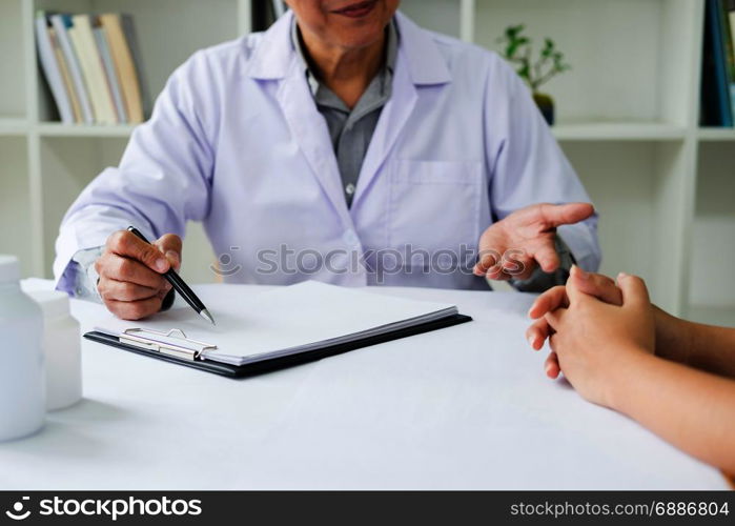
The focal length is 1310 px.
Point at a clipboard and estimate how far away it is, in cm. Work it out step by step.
Position in the image: (195, 348)
Edges: (87, 339), (469, 320)
Size in pixels = sqrt((469 - 87)^2 + (339 - 320)^2) = 382 px
Actual size: about 36.4 cm
Distance from the camera = focal length * actual size / size in pixels = 1310 * 36.4 / 382 = 124.8 cm
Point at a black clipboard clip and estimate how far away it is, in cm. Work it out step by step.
Position in the image: (166, 343)
Edges: (120, 335), (216, 348)
Size in pixels = sqrt((216 - 120)^2 + (348 - 335)^2) = 97 px
Actual size: about 9.3 cm
Distance from the camera = focal length * actual size / size in pixels = 1310 * 9.3 / 97 = 125.6 cm
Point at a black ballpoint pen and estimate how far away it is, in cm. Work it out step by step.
Position in the image: (180, 285)
Edges: (129, 226), (213, 324)
Size in pixels = sqrt((213 - 129)^2 + (324 - 226)^2) = 129 px
Actual size: about 13.3 cm
Distance from the camera = focal length * actual size / size in pixels = 1310 * 13.3 / 129 = 135.1 cm
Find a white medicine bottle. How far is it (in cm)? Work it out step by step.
Position in the image: (60, 349)
Edges: (53, 290), (66, 406)
Size in pixels = sqrt((66 - 53)^2 + (406 - 290)^2) = 117 px
Actual size: about 9.8 cm
Distance from the camera = focal length * actual size / size in pixels = 1310 * 9.8 / 117 = 109.7 cm
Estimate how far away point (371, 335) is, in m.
1.299
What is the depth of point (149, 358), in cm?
124.5
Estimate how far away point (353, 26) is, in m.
1.774
